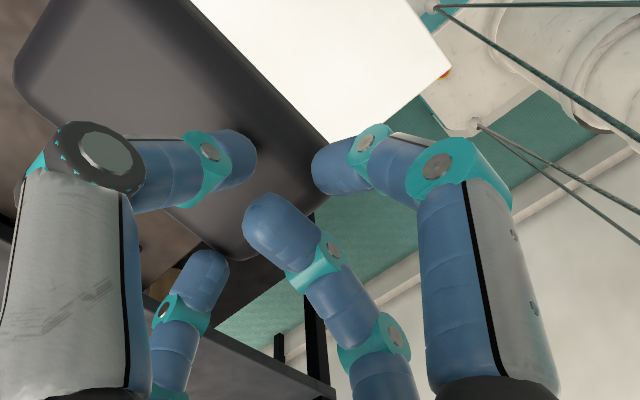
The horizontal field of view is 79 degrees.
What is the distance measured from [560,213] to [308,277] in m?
1.29

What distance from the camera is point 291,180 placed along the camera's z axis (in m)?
0.12

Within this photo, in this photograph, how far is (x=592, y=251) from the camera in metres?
1.05

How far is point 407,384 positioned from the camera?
0.10 meters

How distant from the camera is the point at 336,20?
24.0 cm

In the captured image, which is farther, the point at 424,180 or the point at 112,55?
the point at 112,55

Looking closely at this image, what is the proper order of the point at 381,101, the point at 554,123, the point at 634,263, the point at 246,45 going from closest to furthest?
1. the point at 246,45
2. the point at 381,101
3. the point at 634,263
4. the point at 554,123

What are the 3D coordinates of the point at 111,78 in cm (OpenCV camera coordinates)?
(-5.9, -3.4, 11.1)

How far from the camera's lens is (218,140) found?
0.10 m

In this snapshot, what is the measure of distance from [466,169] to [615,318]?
1.13 meters

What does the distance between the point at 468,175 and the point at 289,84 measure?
0.700ft

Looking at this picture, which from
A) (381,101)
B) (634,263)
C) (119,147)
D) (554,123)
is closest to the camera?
(119,147)

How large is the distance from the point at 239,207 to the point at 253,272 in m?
0.60

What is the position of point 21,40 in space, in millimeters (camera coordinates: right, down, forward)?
(-182, -97, 238)

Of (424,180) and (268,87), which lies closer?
(424,180)

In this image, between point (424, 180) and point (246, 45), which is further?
point (246, 45)

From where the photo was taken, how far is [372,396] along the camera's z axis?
3.64 inches

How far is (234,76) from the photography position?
0.11 metres

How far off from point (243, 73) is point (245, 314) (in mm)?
1586

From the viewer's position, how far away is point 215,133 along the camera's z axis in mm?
100

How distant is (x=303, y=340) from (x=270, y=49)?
1.50 m

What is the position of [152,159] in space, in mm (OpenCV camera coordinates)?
(-31, -8, 73)

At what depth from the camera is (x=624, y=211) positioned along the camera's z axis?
3.455 feet
